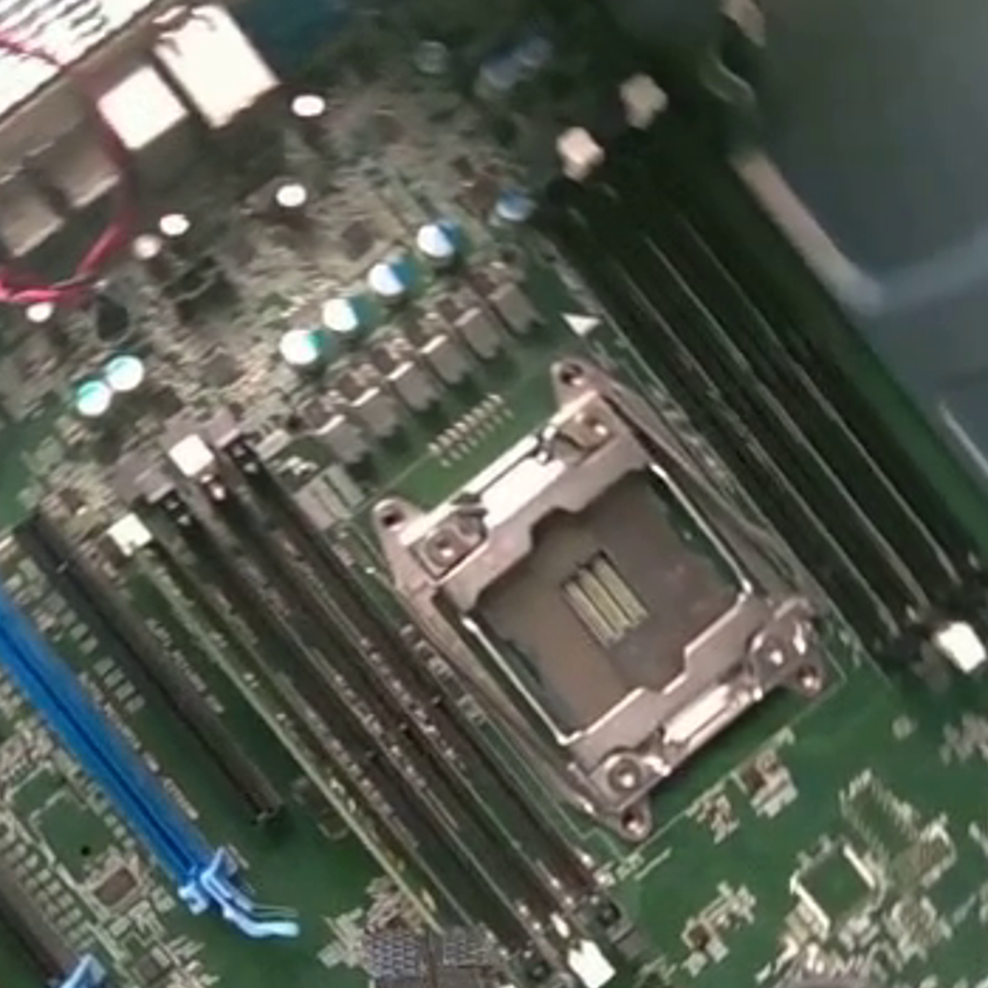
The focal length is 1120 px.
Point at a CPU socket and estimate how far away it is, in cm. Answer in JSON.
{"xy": [594, 605], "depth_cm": 27.2}
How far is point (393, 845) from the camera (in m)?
0.267
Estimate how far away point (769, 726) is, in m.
0.274
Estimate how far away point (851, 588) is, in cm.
27.0
